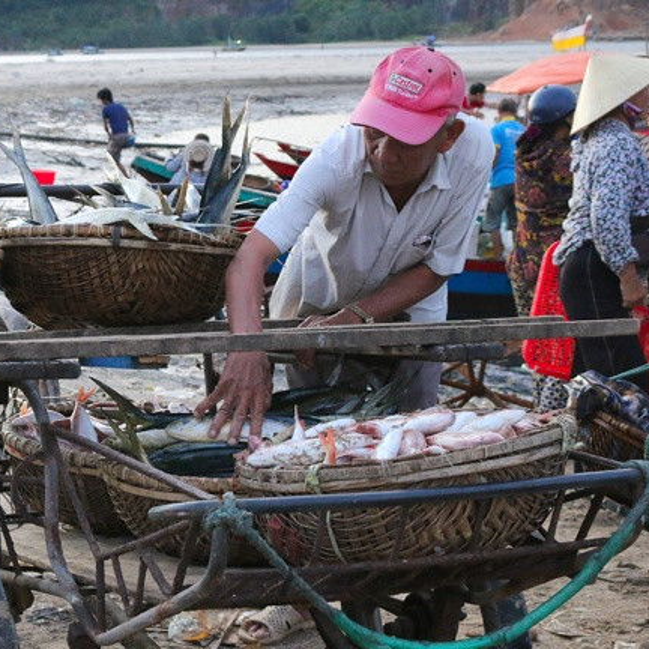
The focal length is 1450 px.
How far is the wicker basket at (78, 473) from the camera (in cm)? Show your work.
Endpoints: (5, 426), (129, 534)
Physical size ≈ 42.4 cm
Apparent size = √((129 - 5)² + (534 - 426)²) = 164 px
Depth = focal length × physical size / apparent size = 1450 × 42.4 / 164 = 374.9 cm
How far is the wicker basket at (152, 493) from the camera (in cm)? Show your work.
Endpoints: (99, 461), (262, 564)
Physical size ≈ 43.6 cm
Apparent size = √((262 - 99)² + (564 - 461)²) = 193 px
Depth = focal length × physical size / apparent size = 1450 × 43.6 / 193 = 327.6 cm
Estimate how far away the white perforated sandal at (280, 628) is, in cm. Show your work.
Endpoints: (238, 641), (307, 611)
Physical size ≈ 24.5 cm
Apparent size = √((307 - 238)² + (641 - 611)²) = 75 px
Depth = focal length × physical size / apparent size = 1450 × 24.5 / 75 = 473.7 cm
